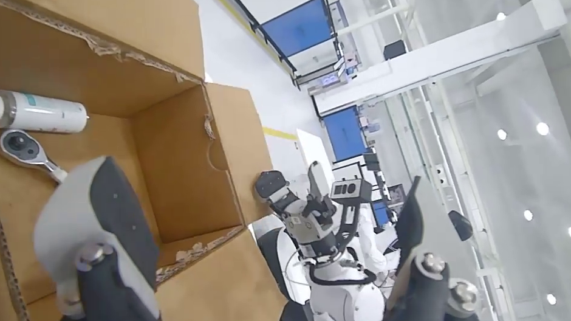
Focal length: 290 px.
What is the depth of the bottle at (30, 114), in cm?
31.4
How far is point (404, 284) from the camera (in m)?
0.077
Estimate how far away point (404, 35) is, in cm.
578.5
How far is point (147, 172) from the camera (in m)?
0.463
